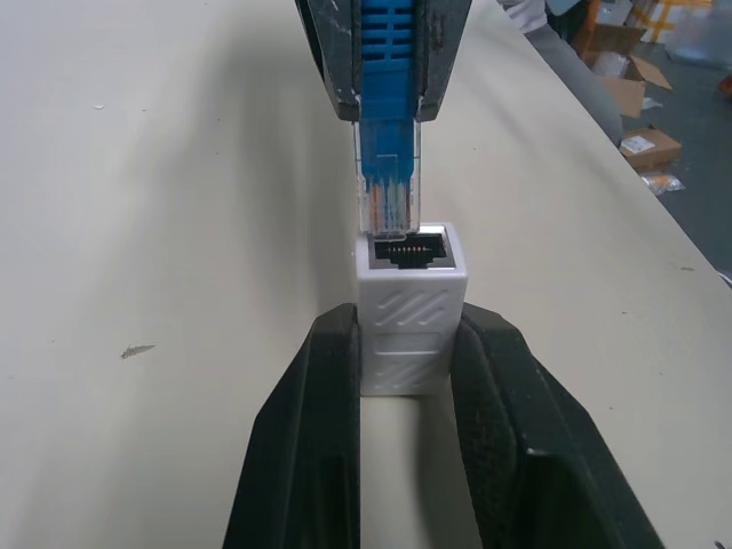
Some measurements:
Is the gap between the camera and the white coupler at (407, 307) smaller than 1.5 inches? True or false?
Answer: False
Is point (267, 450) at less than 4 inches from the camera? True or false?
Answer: True
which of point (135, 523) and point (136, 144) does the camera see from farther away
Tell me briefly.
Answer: Of point (135, 523) and point (136, 144), the more distant from the viewpoint is point (136, 144).
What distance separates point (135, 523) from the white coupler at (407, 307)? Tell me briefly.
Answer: Point (135, 523) and the white coupler at (407, 307) sit about 2.4 inches from each other.
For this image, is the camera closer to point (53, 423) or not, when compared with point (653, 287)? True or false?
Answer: True
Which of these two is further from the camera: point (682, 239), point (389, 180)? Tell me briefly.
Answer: As for point (682, 239) and point (389, 180), the farther away is point (682, 239).
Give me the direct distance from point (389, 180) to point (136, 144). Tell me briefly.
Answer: The vector from point (389, 180) to point (136, 144) has a length of 4.8 inches.
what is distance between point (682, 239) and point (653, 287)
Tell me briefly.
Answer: The straight-line distance between point (682, 239) and point (653, 287) is 1.3 inches.
